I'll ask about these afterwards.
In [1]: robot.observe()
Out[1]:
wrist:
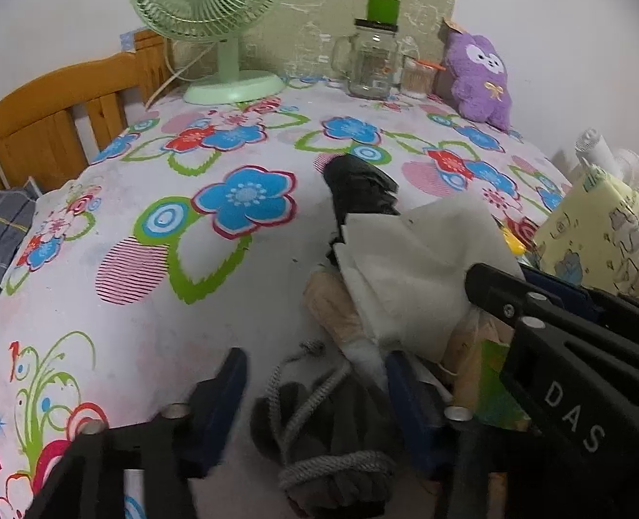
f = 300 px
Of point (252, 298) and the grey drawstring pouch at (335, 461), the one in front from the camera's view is the grey drawstring pouch at (335, 461).
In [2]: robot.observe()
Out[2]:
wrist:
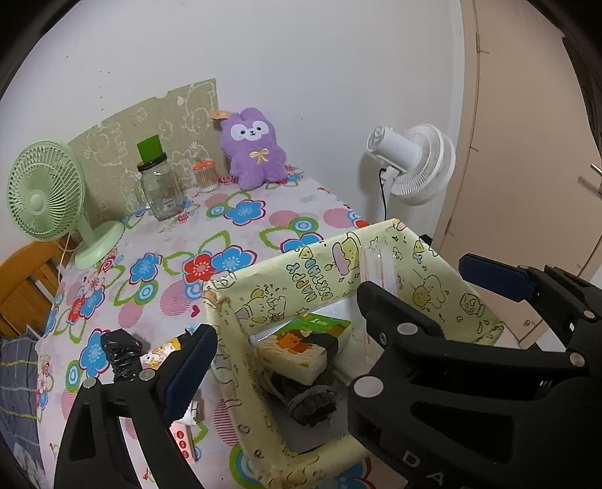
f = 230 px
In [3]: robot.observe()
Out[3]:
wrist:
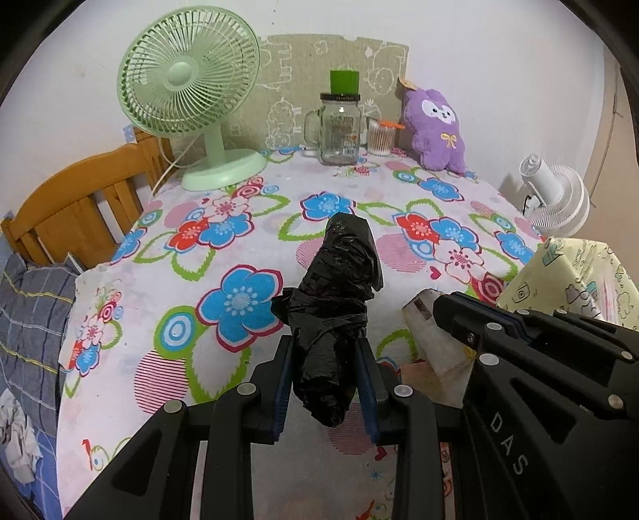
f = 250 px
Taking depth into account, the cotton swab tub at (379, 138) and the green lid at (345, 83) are 16.2 cm apart.
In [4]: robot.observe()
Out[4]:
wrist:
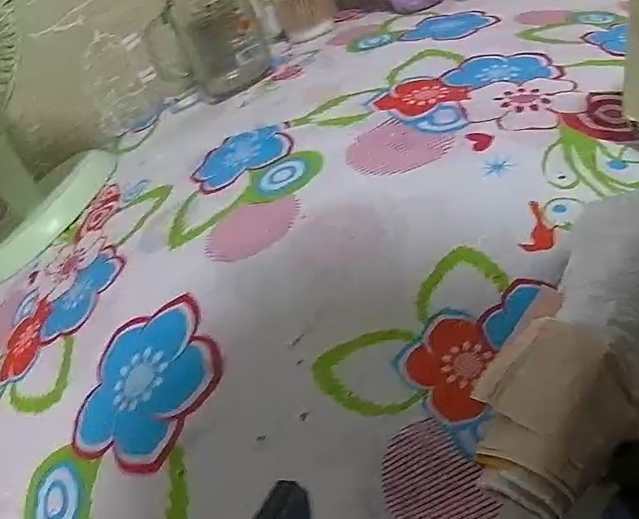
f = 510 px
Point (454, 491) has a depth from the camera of 12.1 cm.
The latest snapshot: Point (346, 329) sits 18.2 cm from the camera.
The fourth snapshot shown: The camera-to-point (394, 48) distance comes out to 40.9 cm.
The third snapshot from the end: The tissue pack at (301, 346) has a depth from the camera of 17.0 cm.
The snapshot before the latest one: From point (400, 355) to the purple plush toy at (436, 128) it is 46.8 cm.
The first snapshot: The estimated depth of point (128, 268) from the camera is 16.9 cm.
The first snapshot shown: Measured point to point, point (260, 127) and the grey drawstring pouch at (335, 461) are 33.6 cm apart.
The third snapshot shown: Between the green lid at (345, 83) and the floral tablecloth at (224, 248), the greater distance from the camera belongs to the green lid.
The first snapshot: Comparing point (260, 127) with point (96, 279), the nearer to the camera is point (96, 279).
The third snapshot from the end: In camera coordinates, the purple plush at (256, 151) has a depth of 46.9 cm.
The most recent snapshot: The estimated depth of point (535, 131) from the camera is 23.4 cm.
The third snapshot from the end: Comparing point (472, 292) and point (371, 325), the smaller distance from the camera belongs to point (371, 325).
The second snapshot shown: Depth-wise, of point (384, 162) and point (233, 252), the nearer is point (233, 252).
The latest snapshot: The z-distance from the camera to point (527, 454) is 8.5 cm.
